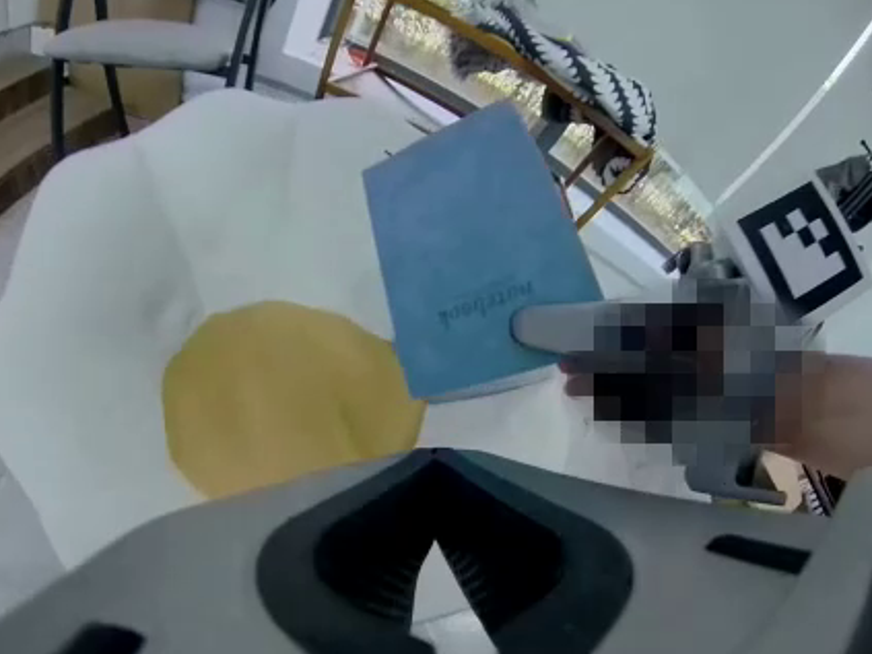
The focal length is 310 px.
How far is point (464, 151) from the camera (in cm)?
22.8
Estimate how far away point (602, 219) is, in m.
1.139
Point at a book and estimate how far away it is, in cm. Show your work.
Position in the image: (477, 240)
Edges: (386, 289), (572, 221)
Size in the image = sqrt((572 - 386)**2 + (289 - 221)**2) = 198 px
True size ~ 14.6 cm
Distance = focal length * true size / size in the image = 310 * 14.6 / 198 = 22.9 cm
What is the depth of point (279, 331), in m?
0.481
